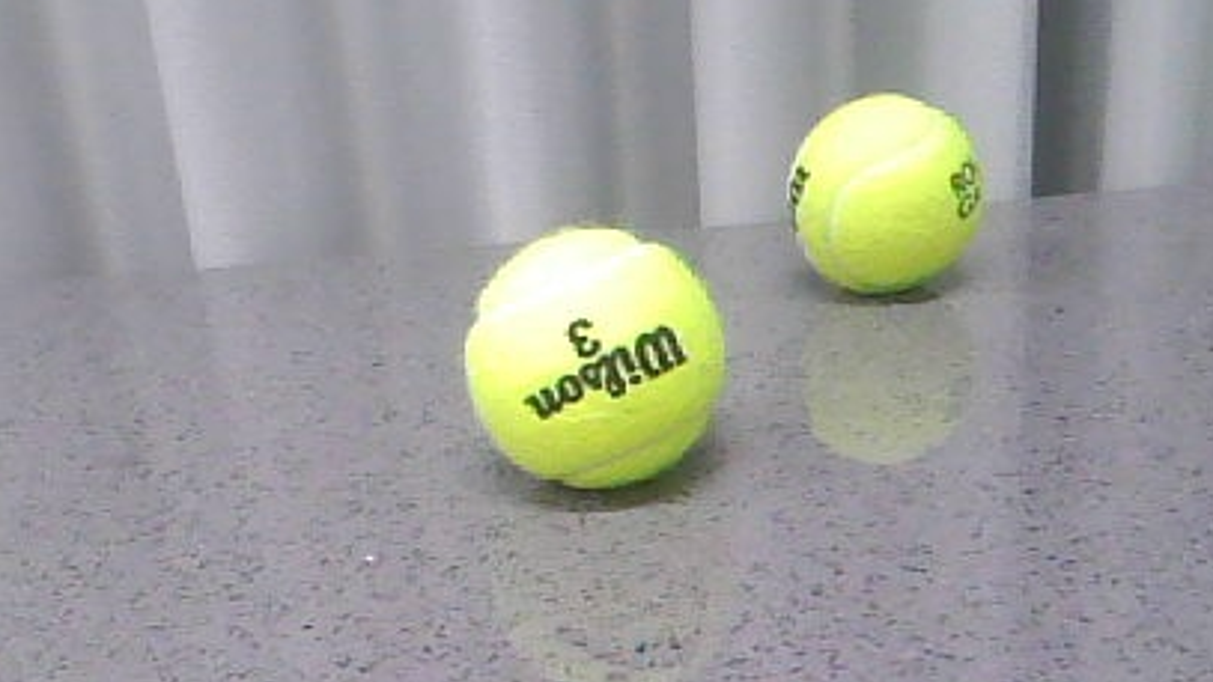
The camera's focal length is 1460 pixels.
### is the tennis ball at x=594, y=349 thinner than 0.03 m across
Answer yes or no.
No

